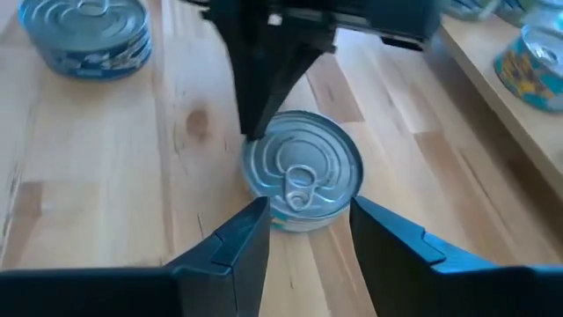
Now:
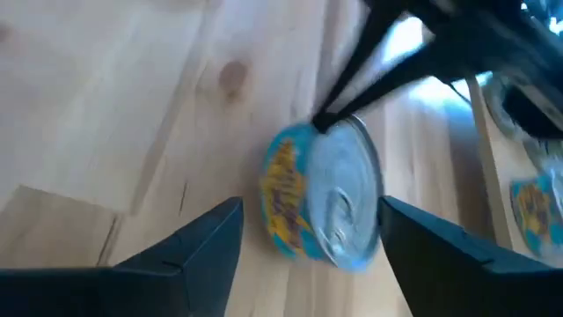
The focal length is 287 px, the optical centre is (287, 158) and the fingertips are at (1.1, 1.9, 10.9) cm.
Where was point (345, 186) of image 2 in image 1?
[300, 160]
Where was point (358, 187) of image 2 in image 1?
[322, 152]
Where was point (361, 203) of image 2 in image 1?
[331, 160]
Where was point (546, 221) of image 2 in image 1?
[535, 77]
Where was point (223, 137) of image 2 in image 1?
[209, 169]
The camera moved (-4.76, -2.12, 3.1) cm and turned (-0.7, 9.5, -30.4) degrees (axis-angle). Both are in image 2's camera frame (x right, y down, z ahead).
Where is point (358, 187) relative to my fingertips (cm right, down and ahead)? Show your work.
In image 1: (322, 152)
Lens distortion: small
With the camera's turn undone = (322, 152) rotated by (0.7, -9.5, 30.4) degrees = (276, 155)
Disparity in x = 276 - 358 = -82 px
Pixels from centre = 276 - 287 = -11 px
Depth = (focal length * move right - pixels from centre * move ahead) / disparity = (287 * (-4.76) - (-11) * 3.1) / (-82) = (-1366.12 - (-34.1)) / (-82) = -1332.02 / (-82) = 16.2 cm
Right of the camera = (x - centre x) * depth / focal length = (358 - 287) * 16.2 / 287 = 4.0 cm
Down from the camera = (y - centre y) * depth / focal length = (187 - 158) * 16.2 / 287 = 1.6 cm
From the fingertips = (right, down, depth) - fingertips = (4.0, 1.6, 16.2) - (1.1, 1.9, 10.9) = (2.9, -0.3, 5.3) cm
Would the fingertips close on that exact spot? no
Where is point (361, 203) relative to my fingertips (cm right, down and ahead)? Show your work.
In image 1: (331, 160)
Lens distortion: small
With the camera's turn undone = (331, 160) rotated by (0.7, -9.5, 30.4) degrees = (279, 166)
Disparity in x = 279 - 361 = -82 px
Pixels from centre = 279 - 287 = -8 px
Depth = (focal length * move right - pixels from centre * move ahead) / disparity = (287 * (-4.76) - (-8) * 3.1) / (-82) = (-1366.12 - (-24.8)) / (-82) = -1341.32 / (-82) = 16.4 cm
Right of the camera = (x - centre x) * depth / focal length = (361 - 287) * 16.4 / 287 = 4.2 cm
Down from the camera = (y - centre y) * depth / focal length = (203 - 158) * 16.4 / 287 = 2.6 cm
From the fingertips = (right, down, depth) - fingertips = (4.2, 2.6, 16.4) - (1.1, 1.9, 10.9) = (3.1, 0.7, 5.5) cm
Would the fingertips close on that exact spot? no
